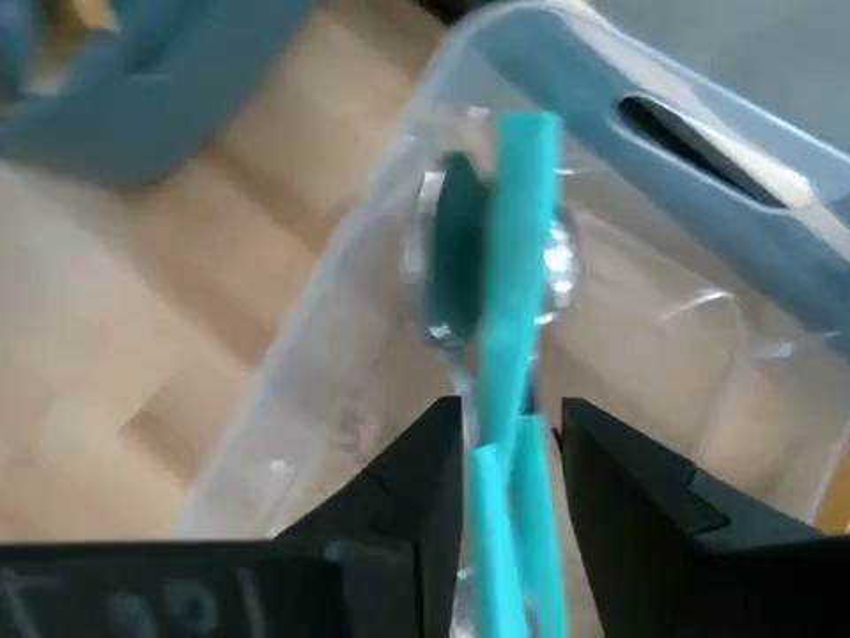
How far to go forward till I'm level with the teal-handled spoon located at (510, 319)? About 57 mm.
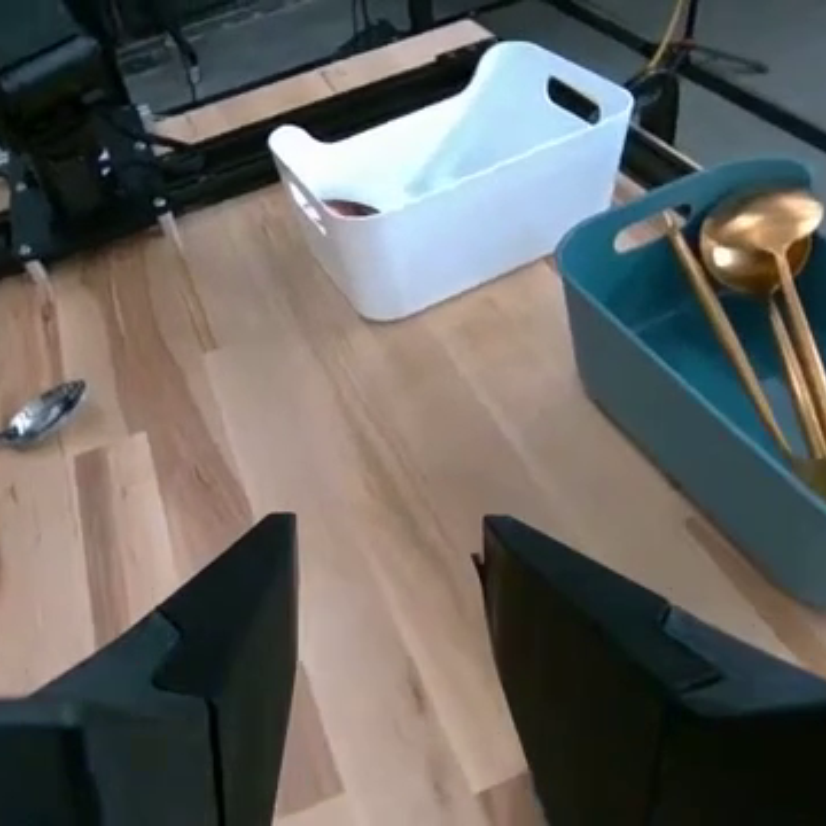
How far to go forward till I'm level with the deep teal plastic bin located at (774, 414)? About 237 mm.
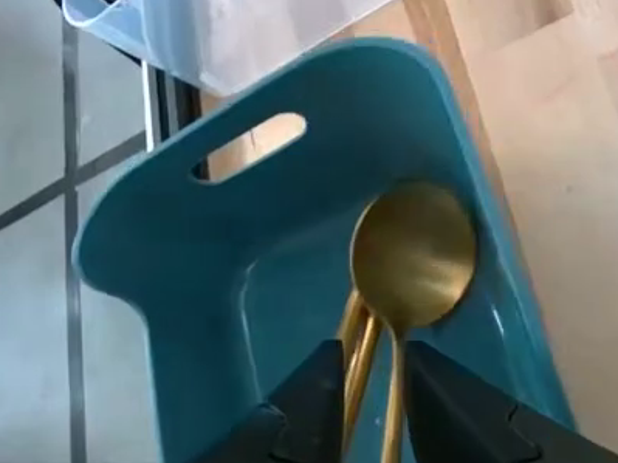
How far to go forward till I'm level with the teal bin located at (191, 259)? About 107 mm.
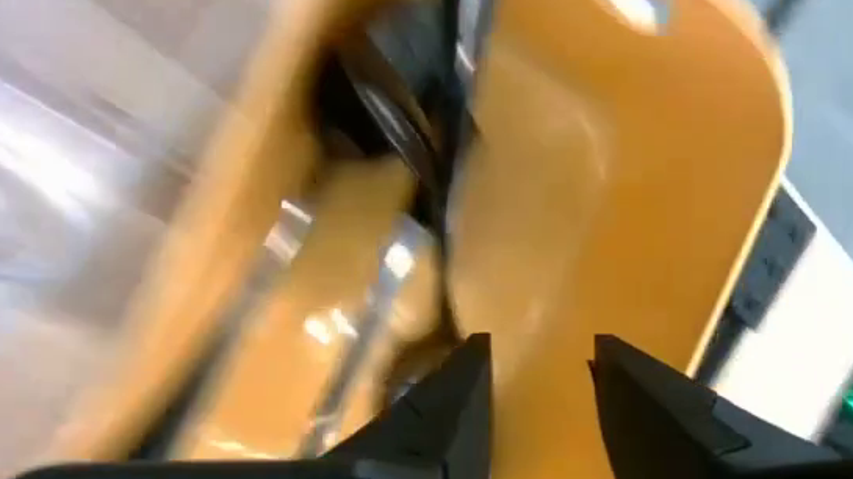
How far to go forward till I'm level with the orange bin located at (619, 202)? About 80 mm.
